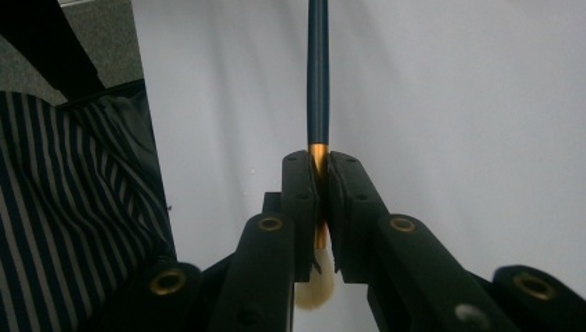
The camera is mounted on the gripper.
distance camera point x=335, y=40
In inches, please.
Answer: Its depth is about 8.6 in.
At what distance from the camera does point x=109, y=240 appear? In inches, please.
Answer: It's about 10.3 in away.
Measure point x=55, y=292 to point x=368, y=216, straight line. In inches, please.
Answer: Straight line: 10.3 in.
Tell me how far it is between point x=109, y=240 and point x=335, y=40. In inches, please.
Answer: Estimated: 9.9 in.
Work out whether point x=125, y=313 or point x=368, y=216 is the more distant one.
Answer: I'd go with point x=368, y=216.
Which one is closer up, point x=531, y=150 or point x=55, y=292?
Answer: I'd say point x=531, y=150.
At what distance from the camera does point x=469, y=244 appear? In inches, please.
Answer: About 6.9 in from the camera.
